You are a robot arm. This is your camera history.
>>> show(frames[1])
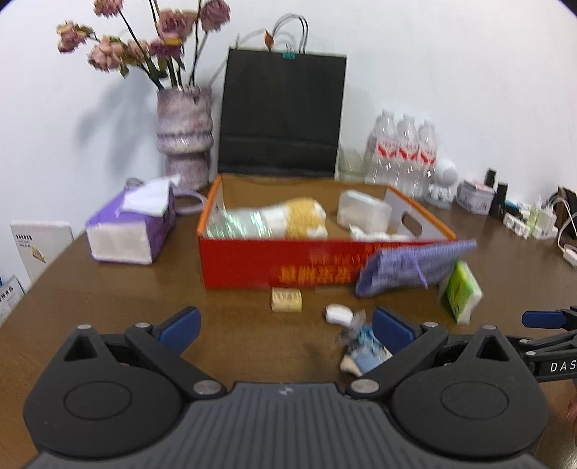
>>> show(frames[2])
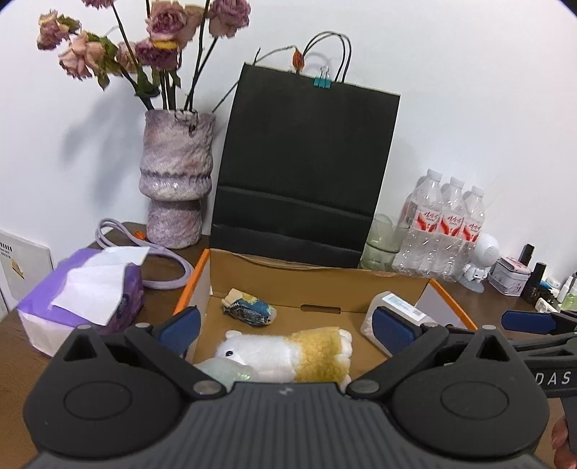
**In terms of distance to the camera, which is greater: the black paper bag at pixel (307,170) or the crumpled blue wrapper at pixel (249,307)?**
The black paper bag.

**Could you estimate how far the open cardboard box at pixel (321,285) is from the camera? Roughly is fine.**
Around 35 cm.

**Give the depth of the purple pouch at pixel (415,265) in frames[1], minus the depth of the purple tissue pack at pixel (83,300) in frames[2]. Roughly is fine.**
8 cm.

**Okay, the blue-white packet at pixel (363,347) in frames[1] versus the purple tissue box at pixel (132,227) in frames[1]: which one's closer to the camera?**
The blue-white packet.

